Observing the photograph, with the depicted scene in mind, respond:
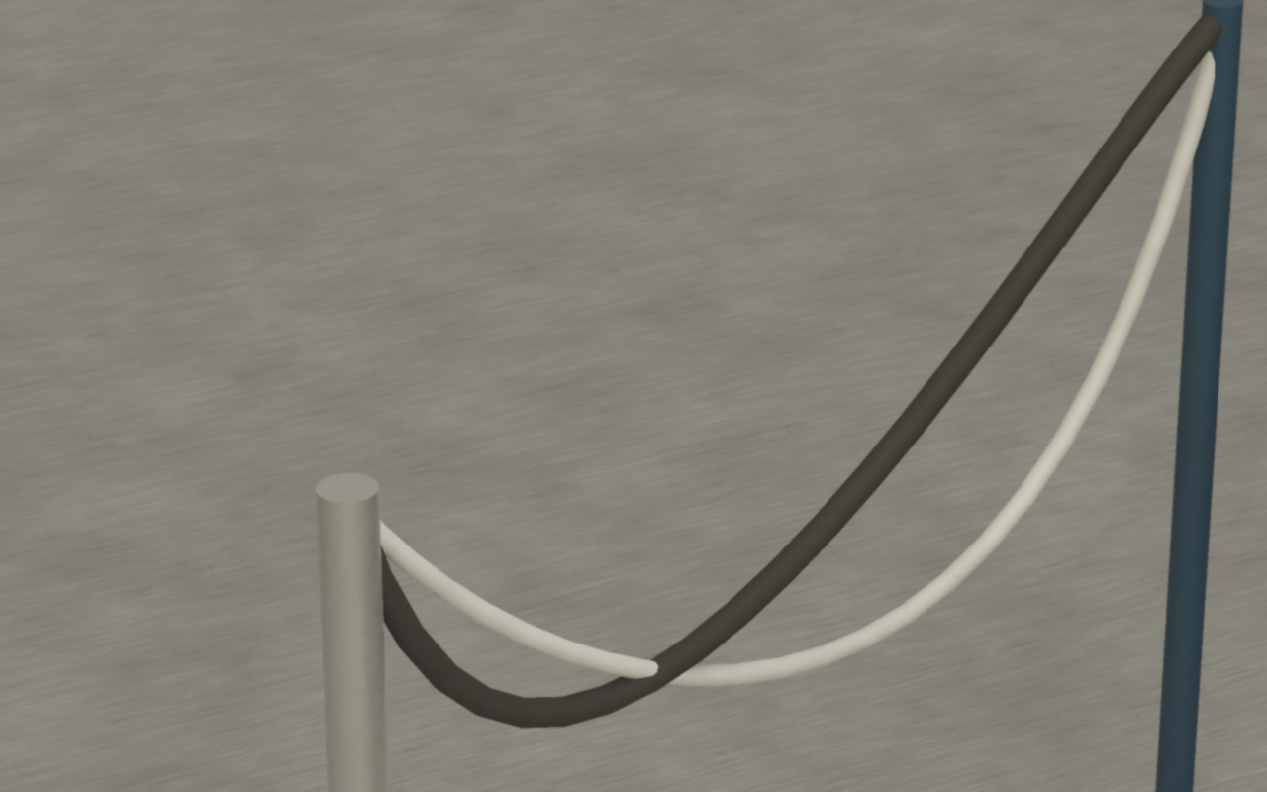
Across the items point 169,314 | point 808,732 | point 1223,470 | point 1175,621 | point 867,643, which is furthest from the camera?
point 169,314

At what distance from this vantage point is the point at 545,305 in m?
2.31

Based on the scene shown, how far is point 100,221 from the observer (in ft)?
7.90

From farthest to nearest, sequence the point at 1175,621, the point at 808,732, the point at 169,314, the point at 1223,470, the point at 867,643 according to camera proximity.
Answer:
the point at 169,314
the point at 1223,470
the point at 808,732
the point at 1175,621
the point at 867,643

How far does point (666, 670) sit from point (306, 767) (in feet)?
1.53

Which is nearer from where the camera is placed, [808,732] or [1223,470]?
[808,732]

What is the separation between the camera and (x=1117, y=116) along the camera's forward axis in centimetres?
253.6

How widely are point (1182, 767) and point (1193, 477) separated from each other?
12.5 centimetres

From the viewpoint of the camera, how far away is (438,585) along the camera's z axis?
1372 millimetres

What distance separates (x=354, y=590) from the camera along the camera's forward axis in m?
1.34

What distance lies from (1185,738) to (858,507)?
0.783ft

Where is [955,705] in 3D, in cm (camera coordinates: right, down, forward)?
(14.3, 13.7, 193.9)

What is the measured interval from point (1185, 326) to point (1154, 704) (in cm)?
37.9

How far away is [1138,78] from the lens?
8.488ft

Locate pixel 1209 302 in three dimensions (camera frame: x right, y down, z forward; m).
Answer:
(0.209, -0.034, 1.588)

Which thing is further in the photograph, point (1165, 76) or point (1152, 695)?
point (1152, 695)

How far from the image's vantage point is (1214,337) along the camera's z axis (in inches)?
62.79

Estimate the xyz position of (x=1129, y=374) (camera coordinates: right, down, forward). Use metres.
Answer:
(0.253, -0.011, 2.234)

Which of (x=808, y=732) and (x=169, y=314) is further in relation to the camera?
(x=169, y=314)

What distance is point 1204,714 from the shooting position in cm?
193.1

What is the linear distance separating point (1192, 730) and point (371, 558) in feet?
1.47

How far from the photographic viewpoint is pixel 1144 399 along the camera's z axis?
2.21 metres
